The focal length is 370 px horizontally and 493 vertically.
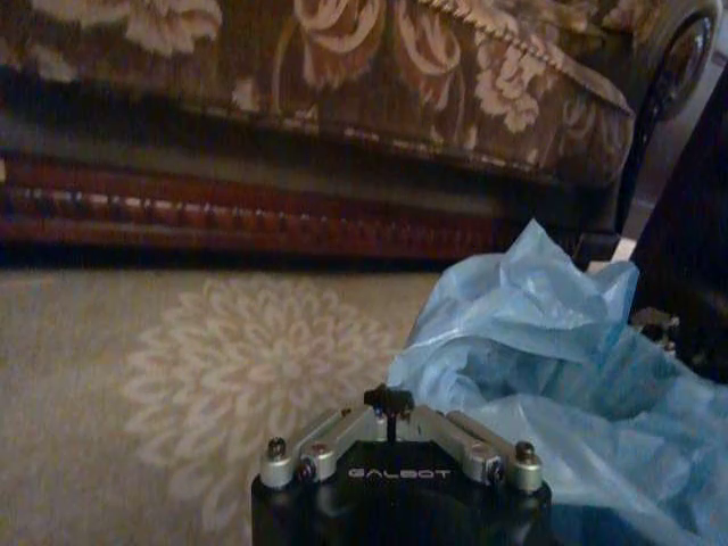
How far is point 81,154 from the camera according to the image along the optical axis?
486 millimetres

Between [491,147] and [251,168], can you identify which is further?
[491,147]

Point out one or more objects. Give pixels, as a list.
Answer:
- garbage bag [546,364]

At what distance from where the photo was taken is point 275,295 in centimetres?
71.6

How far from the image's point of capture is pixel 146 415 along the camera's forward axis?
452 millimetres

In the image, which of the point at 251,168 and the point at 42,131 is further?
the point at 251,168

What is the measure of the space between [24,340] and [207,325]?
221 millimetres

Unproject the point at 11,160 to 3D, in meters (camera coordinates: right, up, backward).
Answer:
(-0.436, 0.105, -0.447)

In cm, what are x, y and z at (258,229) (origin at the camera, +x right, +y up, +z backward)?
(-19.1, 6.0, -63.3)

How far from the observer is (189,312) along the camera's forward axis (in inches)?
23.87

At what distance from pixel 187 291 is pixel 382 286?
1.367ft

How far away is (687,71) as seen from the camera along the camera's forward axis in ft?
3.515

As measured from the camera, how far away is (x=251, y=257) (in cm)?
78.1

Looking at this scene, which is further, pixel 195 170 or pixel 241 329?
pixel 241 329

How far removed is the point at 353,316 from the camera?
74.3 centimetres

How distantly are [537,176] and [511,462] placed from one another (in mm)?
812

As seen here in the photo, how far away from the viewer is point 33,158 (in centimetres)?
46.1

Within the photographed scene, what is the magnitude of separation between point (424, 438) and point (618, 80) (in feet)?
3.928
